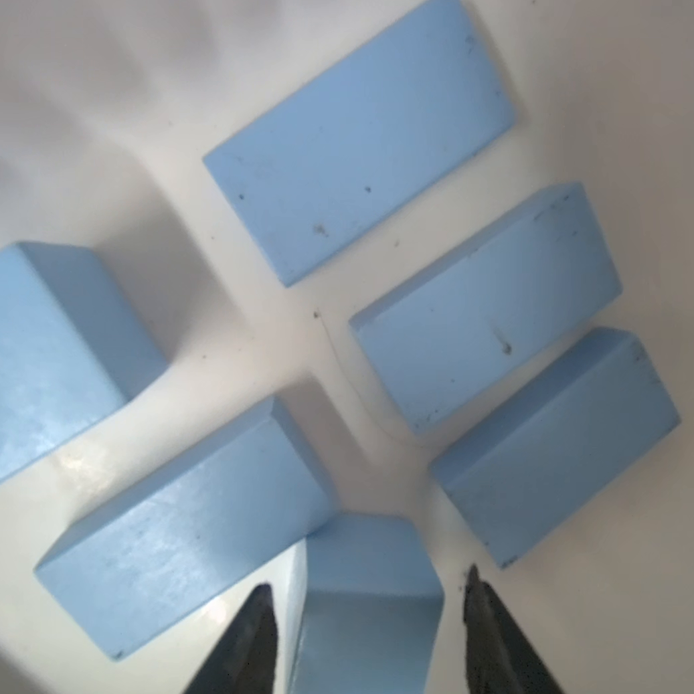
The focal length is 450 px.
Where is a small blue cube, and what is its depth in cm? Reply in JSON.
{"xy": [367, 633], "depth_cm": 8.9}
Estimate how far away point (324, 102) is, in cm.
8.9
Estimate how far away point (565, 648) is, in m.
0.15
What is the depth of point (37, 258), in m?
0.08
